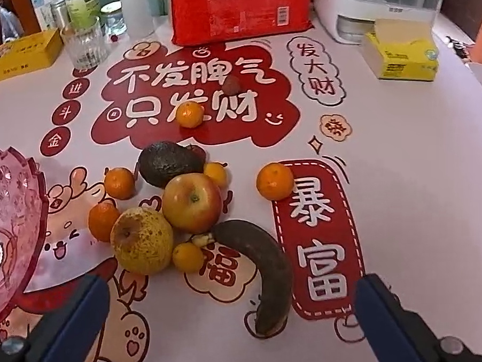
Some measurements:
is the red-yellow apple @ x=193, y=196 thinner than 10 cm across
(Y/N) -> Y
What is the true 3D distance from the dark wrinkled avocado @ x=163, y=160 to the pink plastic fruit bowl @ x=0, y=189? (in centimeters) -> Roughly 25.4 cm.
